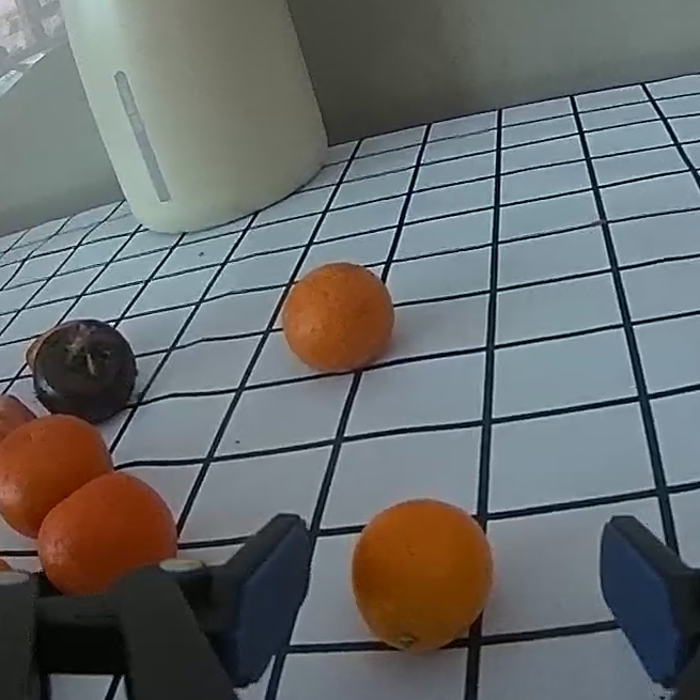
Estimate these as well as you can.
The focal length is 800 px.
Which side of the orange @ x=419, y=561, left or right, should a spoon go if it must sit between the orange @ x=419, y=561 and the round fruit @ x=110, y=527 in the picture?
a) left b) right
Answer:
a
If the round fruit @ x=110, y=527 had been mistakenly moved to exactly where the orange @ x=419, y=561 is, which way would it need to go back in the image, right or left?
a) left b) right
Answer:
a
